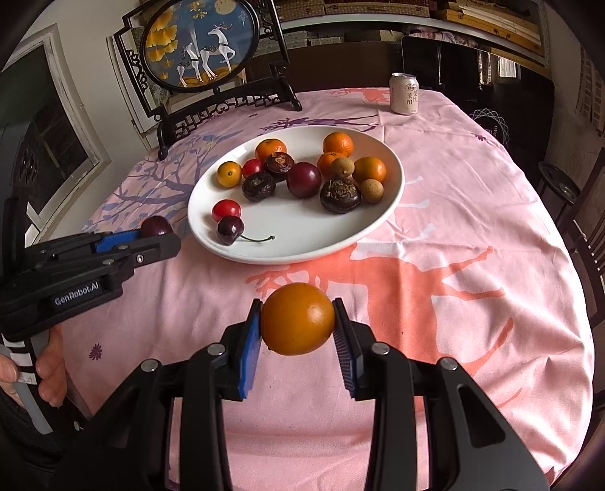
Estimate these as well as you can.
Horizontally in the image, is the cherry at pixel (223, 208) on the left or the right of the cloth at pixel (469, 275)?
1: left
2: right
1

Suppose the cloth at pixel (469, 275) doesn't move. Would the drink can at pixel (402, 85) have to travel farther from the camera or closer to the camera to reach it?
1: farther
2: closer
2

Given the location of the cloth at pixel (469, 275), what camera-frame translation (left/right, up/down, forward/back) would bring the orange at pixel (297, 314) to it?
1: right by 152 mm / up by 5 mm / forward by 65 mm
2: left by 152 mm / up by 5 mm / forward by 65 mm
1

